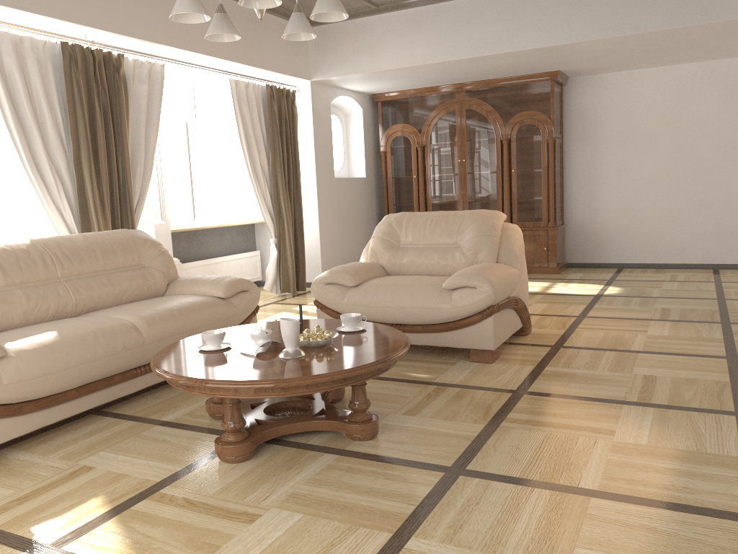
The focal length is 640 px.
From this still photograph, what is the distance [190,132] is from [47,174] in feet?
8.43

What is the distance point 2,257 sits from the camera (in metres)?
3.38

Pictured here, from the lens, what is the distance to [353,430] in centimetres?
274

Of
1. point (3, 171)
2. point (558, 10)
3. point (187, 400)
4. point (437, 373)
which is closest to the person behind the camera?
point (187, 400)

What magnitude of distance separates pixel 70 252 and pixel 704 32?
5.41 meters

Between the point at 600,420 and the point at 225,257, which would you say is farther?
the point at 225,257

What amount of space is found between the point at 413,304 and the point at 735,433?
1.90m

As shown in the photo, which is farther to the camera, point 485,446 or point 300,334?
point 300,334

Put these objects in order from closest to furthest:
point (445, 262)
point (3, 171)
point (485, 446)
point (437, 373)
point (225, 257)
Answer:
point (485, 446)
point (437, 373)
point (445, 262)
point (3, 171)
point (225, 257)

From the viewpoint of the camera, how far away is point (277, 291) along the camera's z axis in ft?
22.5

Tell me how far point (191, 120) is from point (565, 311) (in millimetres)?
4299

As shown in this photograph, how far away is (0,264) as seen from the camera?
3.34 metres

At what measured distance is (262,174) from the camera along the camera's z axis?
21.5 ft

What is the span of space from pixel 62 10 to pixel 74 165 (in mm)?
1024

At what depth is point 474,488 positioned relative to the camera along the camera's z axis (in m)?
2.28

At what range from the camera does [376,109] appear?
8463mm

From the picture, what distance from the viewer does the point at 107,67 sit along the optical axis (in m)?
4.76

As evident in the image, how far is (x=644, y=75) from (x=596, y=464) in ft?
20.3

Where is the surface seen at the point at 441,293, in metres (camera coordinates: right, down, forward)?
(0.45, 0.10, 3.96)

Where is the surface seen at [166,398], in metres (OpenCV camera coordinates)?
(-1.11, 0.67, 3.50)

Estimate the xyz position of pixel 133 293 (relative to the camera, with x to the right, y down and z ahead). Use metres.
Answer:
(-1.46, 0.10, 3.97)

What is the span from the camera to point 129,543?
2031 mm

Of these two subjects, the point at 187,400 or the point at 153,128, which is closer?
the point at 187,400
